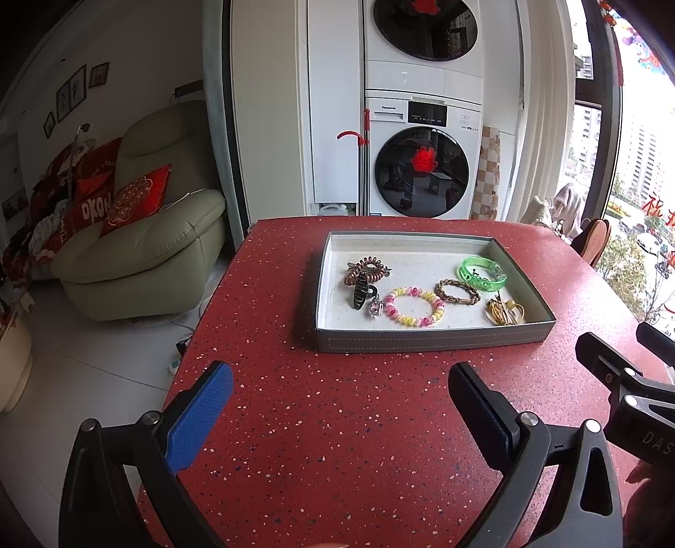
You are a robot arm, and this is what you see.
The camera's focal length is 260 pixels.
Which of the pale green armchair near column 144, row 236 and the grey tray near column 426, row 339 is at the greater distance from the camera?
The pale green armchair lies farther out.
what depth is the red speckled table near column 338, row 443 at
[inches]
The red speckled table near column 338, row 443 sits about 7.5 in away.
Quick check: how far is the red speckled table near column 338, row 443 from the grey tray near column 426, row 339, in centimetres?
Straight line: 13.1 cm.
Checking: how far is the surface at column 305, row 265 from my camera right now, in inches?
The depth is 15.8 in.
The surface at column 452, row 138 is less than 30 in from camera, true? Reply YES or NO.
NO
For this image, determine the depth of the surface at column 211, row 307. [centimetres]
32.8 cm, roughly.
